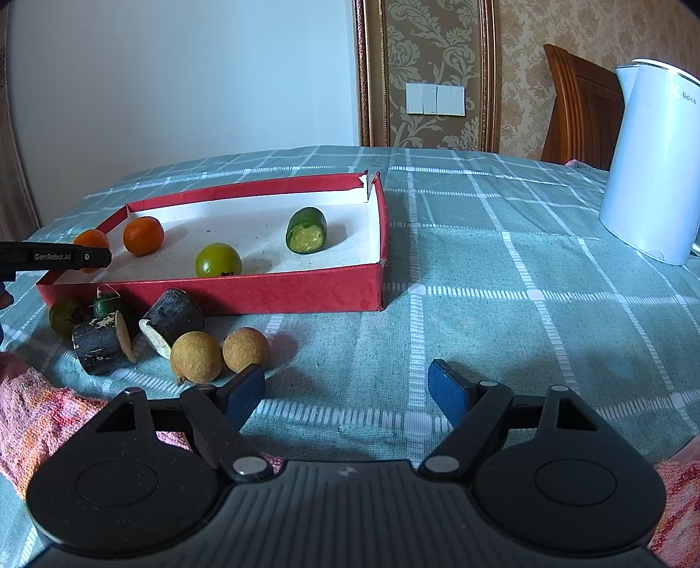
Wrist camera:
Between the checked cloth at x=503, y=306 and the small green fruit at x=104, y=306, what's the distance? [millimetres] Tell me briefly.
Roughly 271 mm.
Give the depth of the box at x=280, y=291 relative to the camera. [millimetres] Tell me briefly.
Approximately 193 mm.
nearer the camera? the green tomato at x=66, y=316 or the held mandarin at x=90, y=239
Answer in a sentence.
That would be the green tomato.
Quick one: depth of the small green fruit at x=104, y=306? [millimetres] Tell me briefly.
Approximately 175 mm.
Does the spot at pixel x=607, y=346 lie farther from the camera than the spot at pixel x=586, y=263?
no
I want to know how far the spot at pixel x=380, y=135 is from the camera. [millimetres] Answer in a sentence.
The depth is 806 mm.
is the spot at pixel x=577, y=404 more distant from the lens than the spot at pixel x=231, y=286
no
